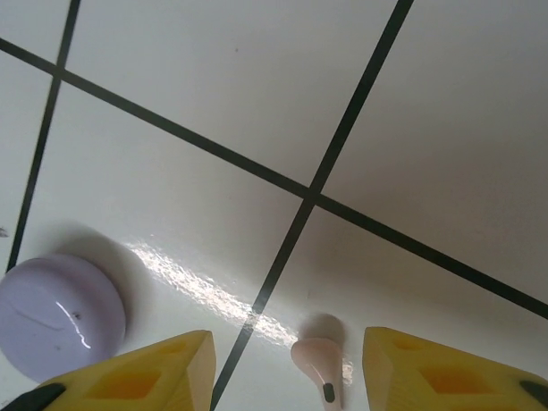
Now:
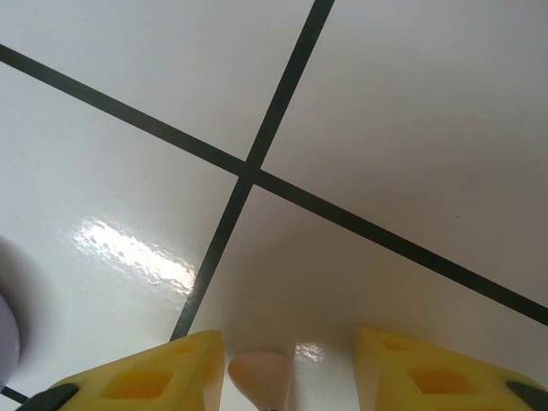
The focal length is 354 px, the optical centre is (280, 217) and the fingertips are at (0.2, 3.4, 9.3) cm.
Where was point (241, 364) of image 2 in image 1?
[301, 348]
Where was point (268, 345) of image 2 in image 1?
[322, 333]
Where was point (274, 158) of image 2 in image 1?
[333, 184]
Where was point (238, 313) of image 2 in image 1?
[299, 307]
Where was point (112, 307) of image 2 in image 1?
[197, 299]
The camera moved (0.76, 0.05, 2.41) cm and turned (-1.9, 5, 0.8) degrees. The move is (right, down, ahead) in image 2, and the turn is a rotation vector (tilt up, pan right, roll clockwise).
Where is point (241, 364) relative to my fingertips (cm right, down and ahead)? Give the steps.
Match in image 1: (301, 348)
Lens distortion: small
Corrected for the turn = (301, 348) rotated by (1.9, -5, -0.8) degrees = (272, 335)
Shift in x = 272 - 241 = 31 px
Pixels from centre = 272 - 280 = -8 px
Depth = (focal length * move right - pixels from centre * move ahead) / shift = (354 * 0.76 - (-8) * 2.41) / 31 = (269.04 - (-19.28)) / 31 = 288.32 / 31 = 9.3 cm
Right of the camera = (x - centre x) * depth / focal length = (241 - 280) * 9.3 / 354 = -1.0 cm
Down from the camera = (y - centre y) * depth / focal length = (364 - 217) * 9.3 / 354 = 3.9 cm
Offset = (right, down, depth) - fingertips = (-1.0, 3.9, 9.3) - (0.2, 3.4, 9.3) = (-1.2, 0.5, 0.0) cm
Is that point where the fingertips would close? yes
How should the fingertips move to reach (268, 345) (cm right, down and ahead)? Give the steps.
Match in image 1: (322, 333)
Lens distortion: small
Corrected for the turn = (322, 333) rotated by (1.9, -5, -0.8) degrees = (292, 319)
Shift in y = 319 - 345 = -26 px
Pixels from centre = 319 - 217 = 102 px
Depth = (focal length * move down - pixels from centre * move ahead) / shift = (354 * 0.05 - 102 * 2.41) / (-26) = (17.7 - 245.82) / (-26) = -228.12 / (-26) = 8.8 cm
Right of the camera = (x - centre x) * depth / focal length = (268 - 280) * 8.8 / 354 = -0.3 cm
Down from the camera = (y - centre y) * depth / focal length = (345 - 217) * 8.8 / 354 = 3.2 cm
Offset = (right, down, depth) - fingertips = (-0.3, 3.2, 8.8) - (0.2, 3.4, 9.3) = (-0.5, -0.2, -0.5) cm
Is that point where the fingertips would close? yes
